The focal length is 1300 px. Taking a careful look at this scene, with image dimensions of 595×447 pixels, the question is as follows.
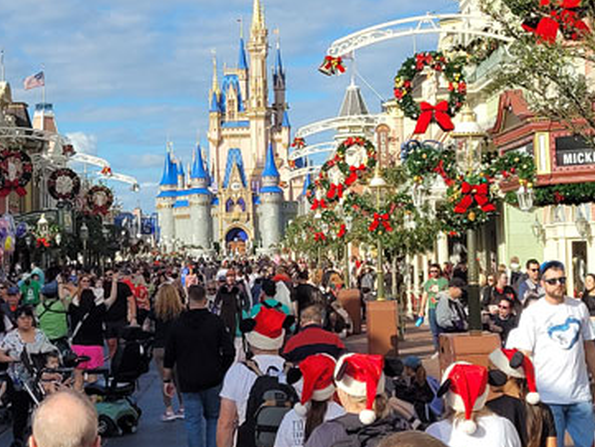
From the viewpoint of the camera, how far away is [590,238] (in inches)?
1301

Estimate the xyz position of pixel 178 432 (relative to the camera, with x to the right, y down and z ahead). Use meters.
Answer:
(-1.36, 2.39, 14.91)

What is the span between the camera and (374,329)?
21.1 meters

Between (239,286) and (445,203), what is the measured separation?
225 inches

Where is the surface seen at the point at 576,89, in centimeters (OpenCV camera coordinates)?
(282, -136, 1332)

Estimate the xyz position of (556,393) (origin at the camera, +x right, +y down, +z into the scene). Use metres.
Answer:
(1.73, 1.13, 8.82)

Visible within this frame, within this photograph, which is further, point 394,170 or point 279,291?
point 394,170

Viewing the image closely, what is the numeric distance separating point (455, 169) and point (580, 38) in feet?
21.0

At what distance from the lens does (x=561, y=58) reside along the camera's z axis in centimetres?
1324

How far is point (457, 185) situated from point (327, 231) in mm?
36768

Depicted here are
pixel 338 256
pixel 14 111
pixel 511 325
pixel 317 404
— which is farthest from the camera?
pixel 14 111

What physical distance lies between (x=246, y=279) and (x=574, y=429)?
21.5 metres

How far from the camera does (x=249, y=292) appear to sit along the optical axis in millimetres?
25996

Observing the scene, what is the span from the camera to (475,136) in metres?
17.4

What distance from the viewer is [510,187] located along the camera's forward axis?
20.0 meters

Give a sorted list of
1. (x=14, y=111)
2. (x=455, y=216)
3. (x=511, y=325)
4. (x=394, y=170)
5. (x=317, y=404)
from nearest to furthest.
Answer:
(x=317, y=404)
(x=511, y=325)
(x=455, y=216)
(x=394, y=170)
(x=14, y=111)

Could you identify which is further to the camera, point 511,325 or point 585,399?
point 511,325

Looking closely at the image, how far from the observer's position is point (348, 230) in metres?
46.9

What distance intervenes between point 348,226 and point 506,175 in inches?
1120

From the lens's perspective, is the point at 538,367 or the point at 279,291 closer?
the point at 538,367

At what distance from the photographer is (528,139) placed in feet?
70.3

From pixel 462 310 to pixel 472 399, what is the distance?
11750mm

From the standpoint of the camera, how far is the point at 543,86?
13544 mm
